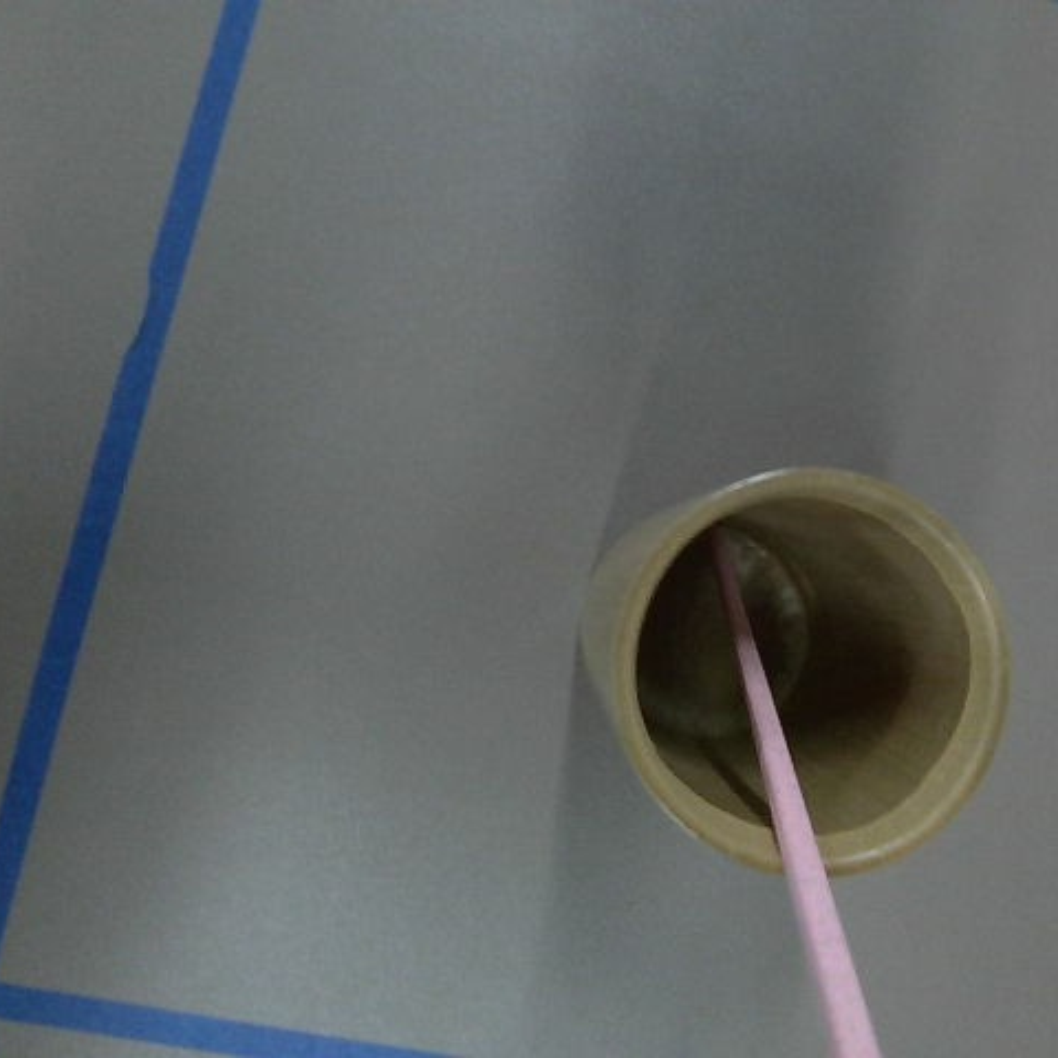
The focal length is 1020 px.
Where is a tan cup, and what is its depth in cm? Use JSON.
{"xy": [876, 611], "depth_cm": 26.3}
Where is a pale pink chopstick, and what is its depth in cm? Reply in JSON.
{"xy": [821, 926], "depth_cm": 17.5}
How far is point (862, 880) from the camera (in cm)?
33.5
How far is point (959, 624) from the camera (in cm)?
21.6
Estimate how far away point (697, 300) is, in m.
0.332
